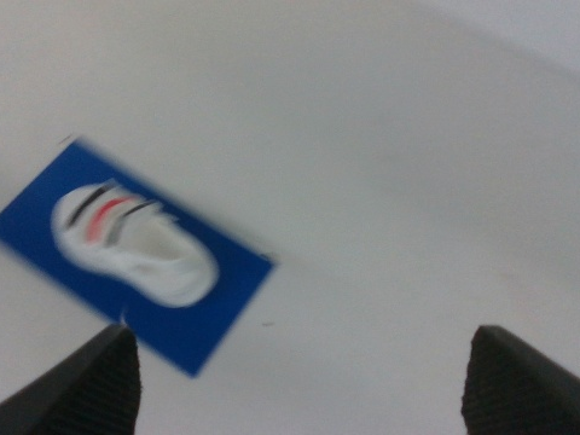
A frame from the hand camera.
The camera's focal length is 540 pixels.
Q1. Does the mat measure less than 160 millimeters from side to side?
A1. Yes

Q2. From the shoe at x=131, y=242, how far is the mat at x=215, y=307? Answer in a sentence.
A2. The direct distance between the shoe and the mat works out to 75 millimeters.

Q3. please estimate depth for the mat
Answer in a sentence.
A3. The distance between the lens and the mat is 383 millimeters.

